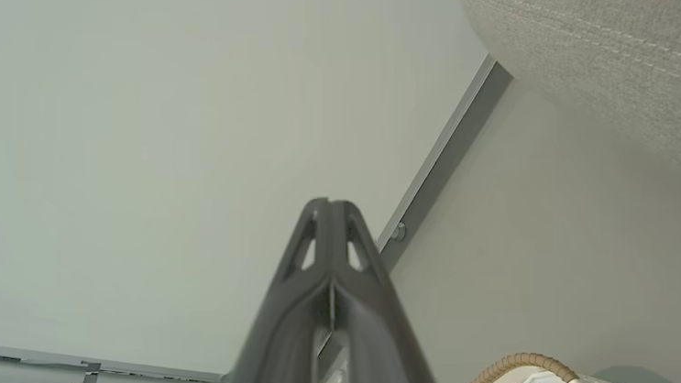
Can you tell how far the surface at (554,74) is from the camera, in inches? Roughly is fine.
11
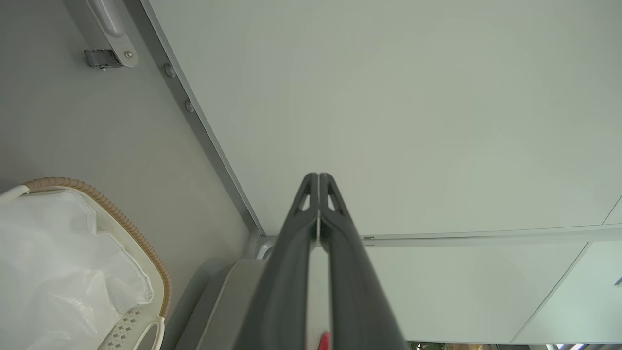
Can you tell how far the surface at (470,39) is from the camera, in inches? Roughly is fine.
17
